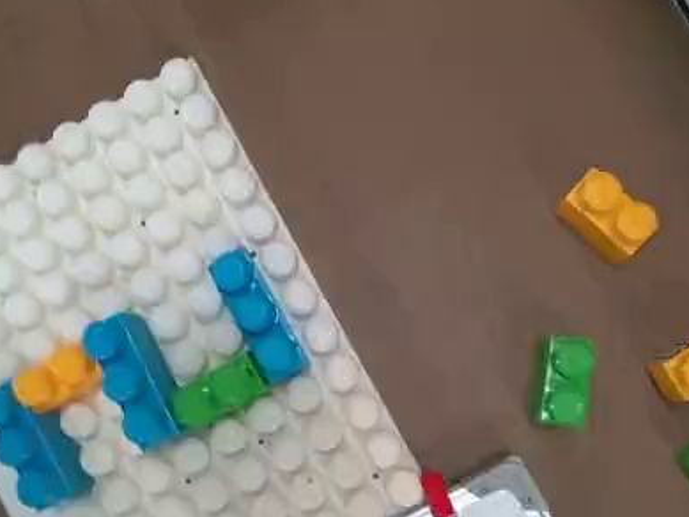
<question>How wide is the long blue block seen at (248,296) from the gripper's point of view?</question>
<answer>3.1 cm</answer>
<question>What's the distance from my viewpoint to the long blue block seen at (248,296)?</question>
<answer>46.0 cm</answer>
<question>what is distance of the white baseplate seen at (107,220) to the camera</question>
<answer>51.0 cm</answer>
